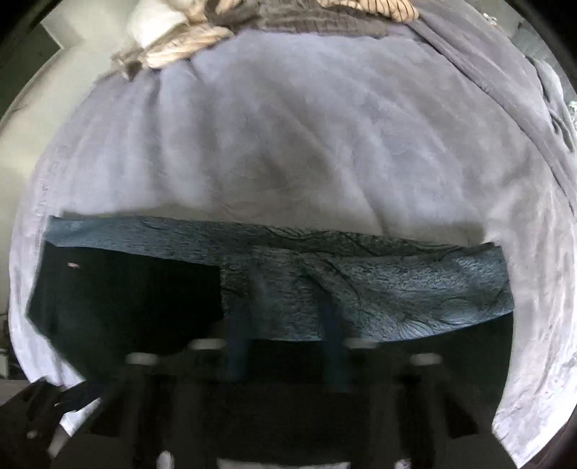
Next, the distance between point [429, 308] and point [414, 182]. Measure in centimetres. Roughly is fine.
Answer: 10 centimetres
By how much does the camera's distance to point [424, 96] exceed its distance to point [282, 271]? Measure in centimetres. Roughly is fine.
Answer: 5 centimetres
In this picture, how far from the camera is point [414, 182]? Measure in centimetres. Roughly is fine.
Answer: 16 centimetres
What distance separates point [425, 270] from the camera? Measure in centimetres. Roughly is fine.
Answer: 13 centimetres
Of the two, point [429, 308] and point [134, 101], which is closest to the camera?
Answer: point [429, 308]
